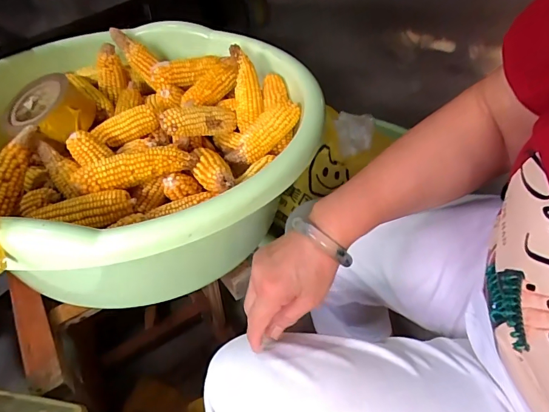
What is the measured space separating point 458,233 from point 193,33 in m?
0.617

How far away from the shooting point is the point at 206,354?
86.9 cm

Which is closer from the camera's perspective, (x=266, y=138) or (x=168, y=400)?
(x=266, y=138)

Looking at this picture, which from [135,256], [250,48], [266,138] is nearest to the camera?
[135,256]

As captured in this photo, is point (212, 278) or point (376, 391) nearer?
point (376, 391)

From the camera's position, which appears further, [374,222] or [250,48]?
[250,48]

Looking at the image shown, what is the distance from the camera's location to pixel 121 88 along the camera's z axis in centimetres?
72.1

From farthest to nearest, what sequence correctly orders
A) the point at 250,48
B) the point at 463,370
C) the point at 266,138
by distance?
the point at 250,48
the point at 266,138
the point at 463,370

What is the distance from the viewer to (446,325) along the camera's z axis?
458 mm

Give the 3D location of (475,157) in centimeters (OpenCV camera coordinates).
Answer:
(18.2, -4.5, 37.0)

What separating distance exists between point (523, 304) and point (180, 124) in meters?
0.482

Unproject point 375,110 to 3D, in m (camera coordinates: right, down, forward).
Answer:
(0.493, -0.470, 1.975)

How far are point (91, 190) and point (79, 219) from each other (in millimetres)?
47

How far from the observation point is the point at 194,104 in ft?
2.216

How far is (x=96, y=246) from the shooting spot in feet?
1.241

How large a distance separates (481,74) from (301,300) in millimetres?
2092

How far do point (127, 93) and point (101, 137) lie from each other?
0.403 ft

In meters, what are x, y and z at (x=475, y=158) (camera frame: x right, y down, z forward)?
(0.182, -0.044, 0.370)

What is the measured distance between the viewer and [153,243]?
0.388m

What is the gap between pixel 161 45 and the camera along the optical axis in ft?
2.694

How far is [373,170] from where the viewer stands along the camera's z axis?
1.246ft

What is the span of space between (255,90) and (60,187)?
326 mm

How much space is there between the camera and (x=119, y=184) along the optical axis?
52.9 centimetres
